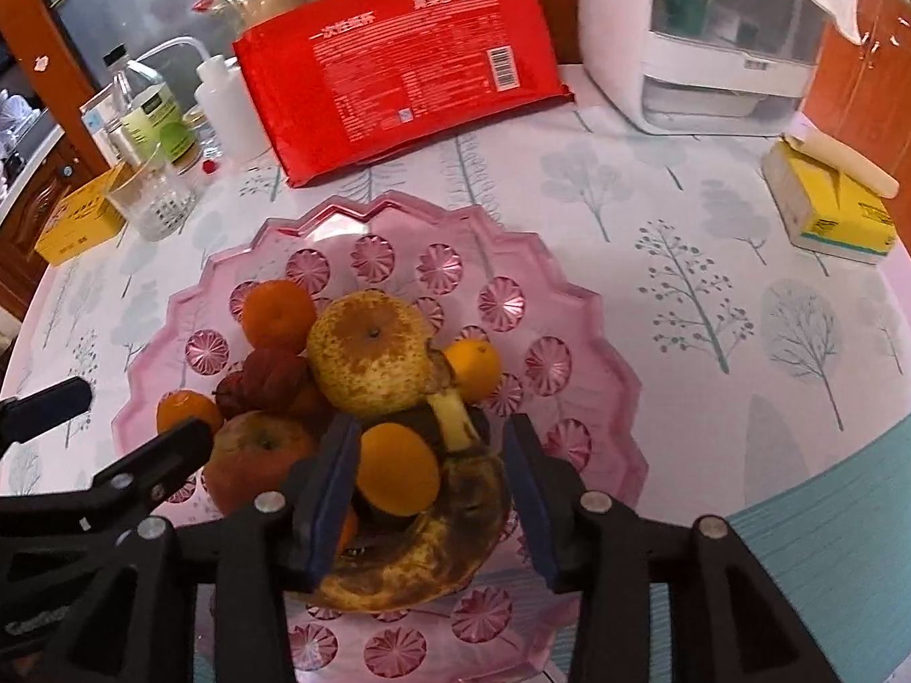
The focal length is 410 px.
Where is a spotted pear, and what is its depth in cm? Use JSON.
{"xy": [373, 355], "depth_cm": 19.1}
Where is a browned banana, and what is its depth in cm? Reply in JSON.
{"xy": [422, 553], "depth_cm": 14.6}
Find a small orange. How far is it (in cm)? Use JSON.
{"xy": [400, 469], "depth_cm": 15.0}
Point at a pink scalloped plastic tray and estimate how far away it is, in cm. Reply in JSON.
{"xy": [532, 304], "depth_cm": 20.6}
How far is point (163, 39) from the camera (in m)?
0.374
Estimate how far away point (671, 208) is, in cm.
28.7
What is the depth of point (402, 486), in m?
0.148
